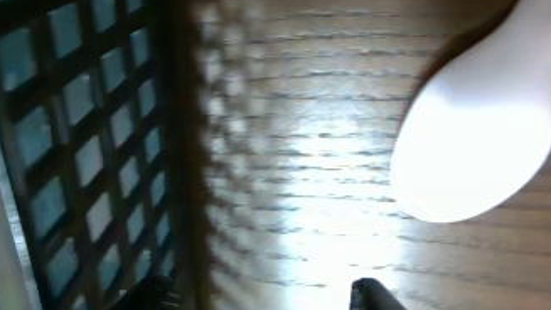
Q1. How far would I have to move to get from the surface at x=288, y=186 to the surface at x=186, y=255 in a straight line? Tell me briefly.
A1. The 3D distance between the surface at x=288, y=186 and the surface at x=186, y=255 comes to 39 mm.

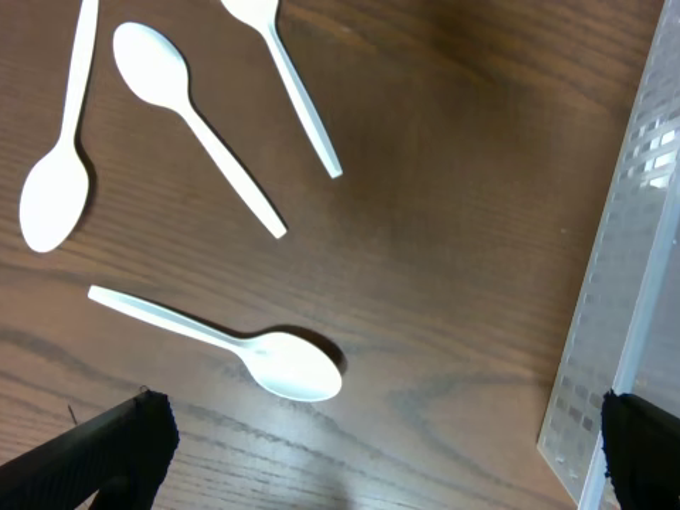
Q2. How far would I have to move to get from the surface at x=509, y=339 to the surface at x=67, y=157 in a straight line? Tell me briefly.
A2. The 3D distance between the surface at x=509, y=339 and the surface at x=67, y=157 comes to 299 mm.

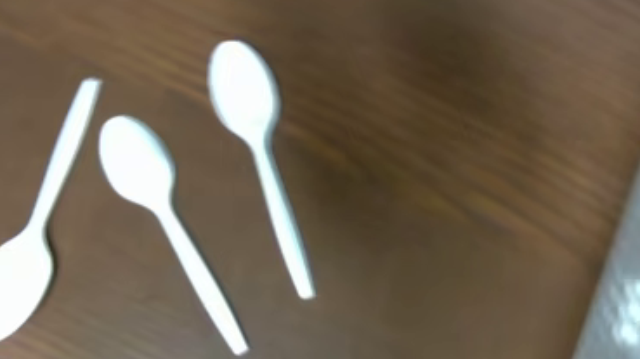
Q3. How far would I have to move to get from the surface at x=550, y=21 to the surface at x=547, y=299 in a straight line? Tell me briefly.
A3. The 3D distance between the surface at x=550, y=21 and the surface at x=547, y=299 comes to 198 mm.

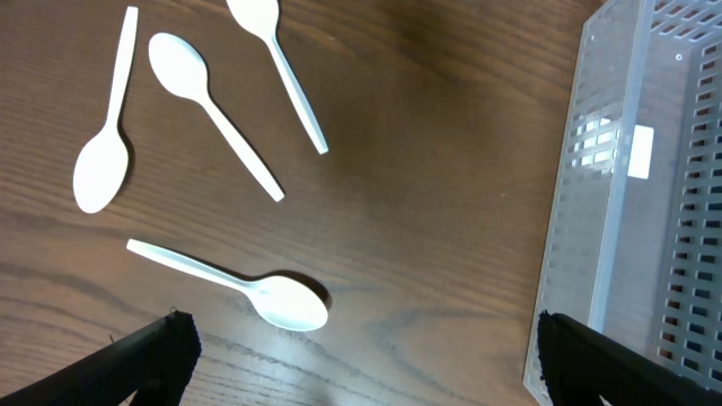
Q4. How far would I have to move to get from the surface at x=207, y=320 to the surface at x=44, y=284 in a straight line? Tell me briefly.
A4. The 3D distance between the surface at x=207, y=320 and the surface at x=44, y=284 comes to 126 mm.

